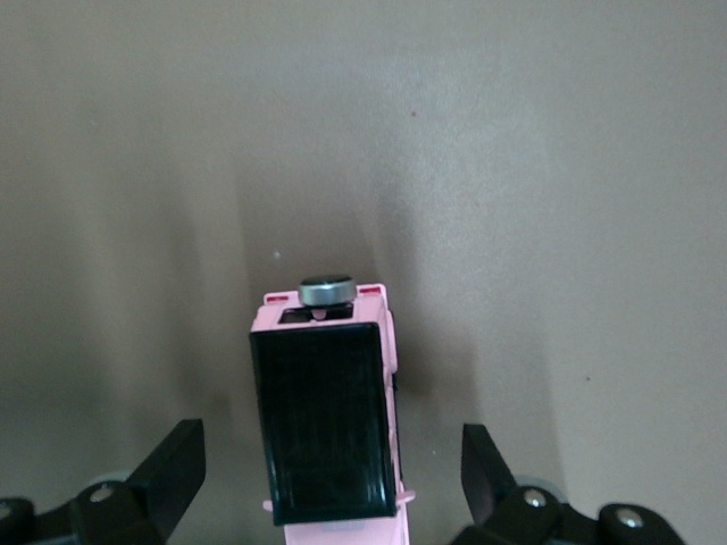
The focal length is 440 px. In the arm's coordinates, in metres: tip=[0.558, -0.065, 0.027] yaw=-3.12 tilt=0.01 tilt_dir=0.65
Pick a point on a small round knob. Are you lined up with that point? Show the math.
Small round knob: pixel (327, 291)
Spot straight below the gripper: (337, 434)
Gap right in the picture ≈ -0.001 m
Gap up in the picture ≈ 0.055 m
Picture right, in the arm's axes = (cos(yaw), sin(yaw)) = (cos(-3.12), sin(-3.12)) = (-1.000, -0.022)
Picture up, in the arm's axes = (-sin(yaw), cos(yaw)) = (0.022, -1.000)
Move = gap right · picture right + gap up · picture up = -0.001 · (-1.000, -0.022) + 0.055 · (0.022, -1.000) = (0.002, -0.055) m
Goal = tip + move = (0.558, -0.065) + (0.002, -0.055) = (0.560, -0.120) m
Distance to move = √(0.002² + (-0.055)²) = 0.055 m
Lined up (within 0.02 m)? 0.055 ≥ 0.02, so no
